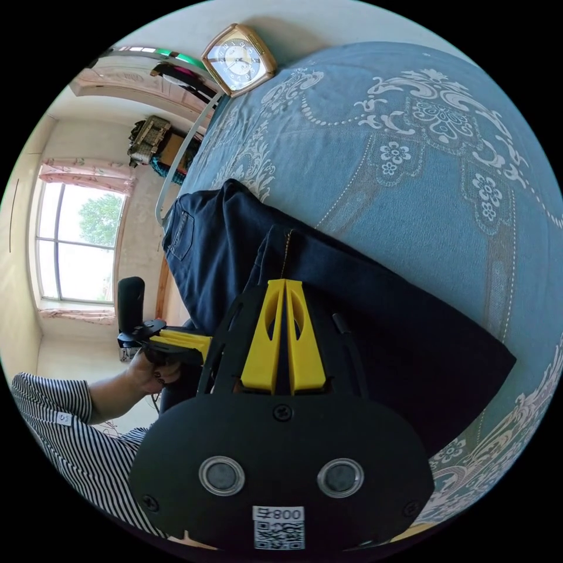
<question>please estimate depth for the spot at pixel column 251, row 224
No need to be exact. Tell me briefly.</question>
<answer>Around 40 centimeters.</answer>
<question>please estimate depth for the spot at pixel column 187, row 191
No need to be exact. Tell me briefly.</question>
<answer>Around 103 centimeters.</answer>
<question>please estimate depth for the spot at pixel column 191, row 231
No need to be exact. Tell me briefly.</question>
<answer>Around 72 centimeters.</answer>
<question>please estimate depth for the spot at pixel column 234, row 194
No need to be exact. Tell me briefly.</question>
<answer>Around 46 centimeters.</answer>
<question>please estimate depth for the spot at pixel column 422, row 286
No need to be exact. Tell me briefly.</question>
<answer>Around 20 centimeters.</answer>
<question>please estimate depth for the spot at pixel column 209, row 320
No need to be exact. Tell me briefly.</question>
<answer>Around 51 centimeters.</answer>
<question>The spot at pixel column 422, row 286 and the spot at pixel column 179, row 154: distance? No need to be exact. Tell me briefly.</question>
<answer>~184 centimeters</answer>
